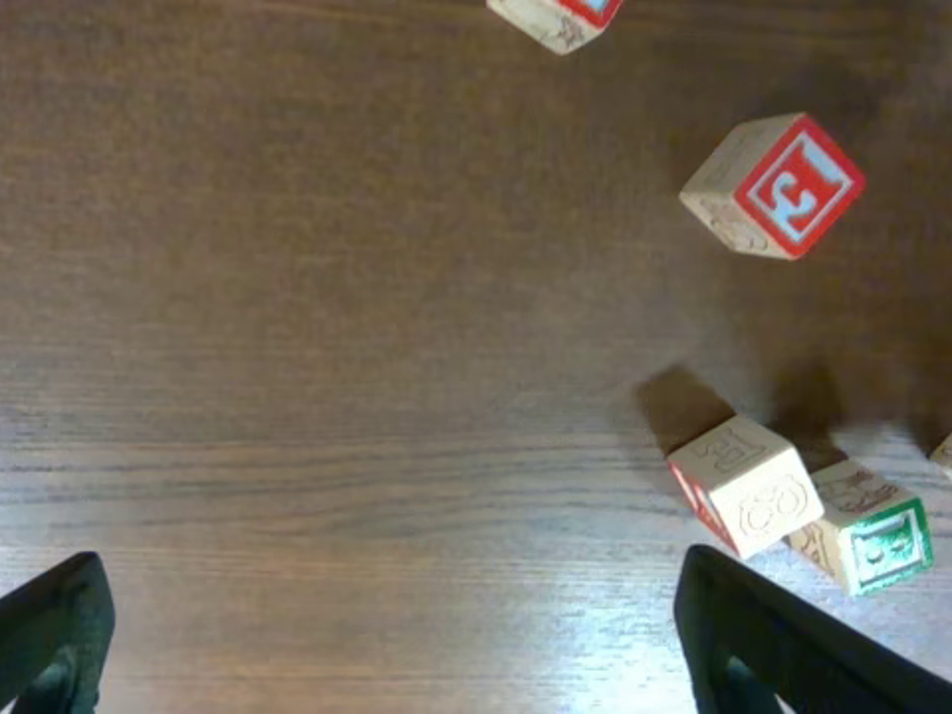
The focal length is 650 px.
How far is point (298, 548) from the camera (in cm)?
23.1
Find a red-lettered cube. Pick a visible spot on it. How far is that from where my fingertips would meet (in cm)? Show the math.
Where the fingertips would meet: pixel (392, 586), depth ~ 9.5 cm
Red-lettered cube: pixel (774, 187), depth ~ 18.1 cm
Forward = object depth - fingertip depth = 18.1 - 9.5 = 8.6 cm
Right of the fingertips ~ 10.7 cm
Down from the fingertips ~ -8.2 cm
Straight-line distance = sqrt(forward**2 + right**2 + down**2) = sqrt(8.6**2 + 10.7**2 + (-8.2)**2) = 16.0 cm
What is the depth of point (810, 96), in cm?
20.7
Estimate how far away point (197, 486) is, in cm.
22.2
